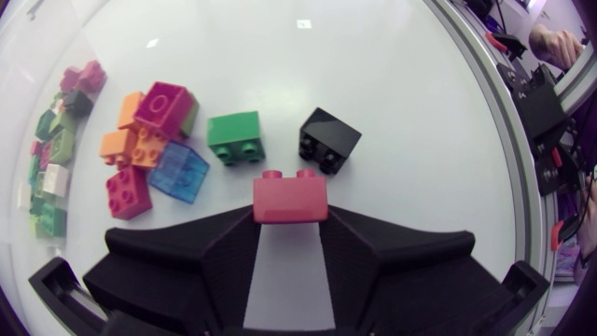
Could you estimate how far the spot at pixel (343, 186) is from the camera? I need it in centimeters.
13.7 centimetres.

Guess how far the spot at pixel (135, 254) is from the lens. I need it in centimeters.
3.4 centimetres.

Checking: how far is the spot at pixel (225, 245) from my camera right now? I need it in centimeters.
5.2 centimetres.

